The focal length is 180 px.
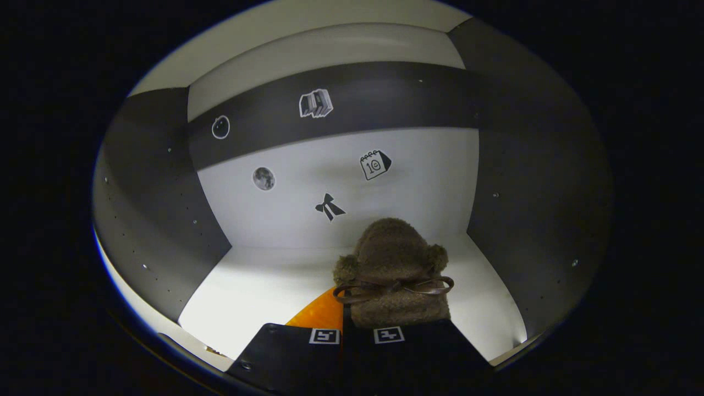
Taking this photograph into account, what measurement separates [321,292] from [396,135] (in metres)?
0.274

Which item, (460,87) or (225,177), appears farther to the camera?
(225,177)

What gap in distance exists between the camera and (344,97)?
0.652ft

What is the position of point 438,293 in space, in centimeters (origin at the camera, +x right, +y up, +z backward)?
(5.4, -6.6, -8.9)

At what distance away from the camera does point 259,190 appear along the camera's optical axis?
0.268 meters

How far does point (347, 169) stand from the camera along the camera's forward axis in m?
0.247

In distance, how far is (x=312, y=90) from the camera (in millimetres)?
195

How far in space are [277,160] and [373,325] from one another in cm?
25.8

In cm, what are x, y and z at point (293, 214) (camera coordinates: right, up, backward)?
(-10.1, -2.4, -28.7)

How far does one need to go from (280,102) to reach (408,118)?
18.4cm

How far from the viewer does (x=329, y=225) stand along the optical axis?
293 millimetres

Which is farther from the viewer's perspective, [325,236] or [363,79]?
[325,236]

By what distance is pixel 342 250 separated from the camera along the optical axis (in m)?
0.308

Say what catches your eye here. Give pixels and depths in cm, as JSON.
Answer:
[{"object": "fuzzy brown shoe", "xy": [393, 275], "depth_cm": 10.8}, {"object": "shoe cabinet", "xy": [495, 181], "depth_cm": 18.2}, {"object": "white shelf", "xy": [264, 286], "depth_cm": 23.3}]

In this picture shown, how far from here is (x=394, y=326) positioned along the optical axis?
74mm

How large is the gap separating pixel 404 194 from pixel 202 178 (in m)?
0.384

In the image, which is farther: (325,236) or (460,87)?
(325,236)

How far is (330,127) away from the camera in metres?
0.221
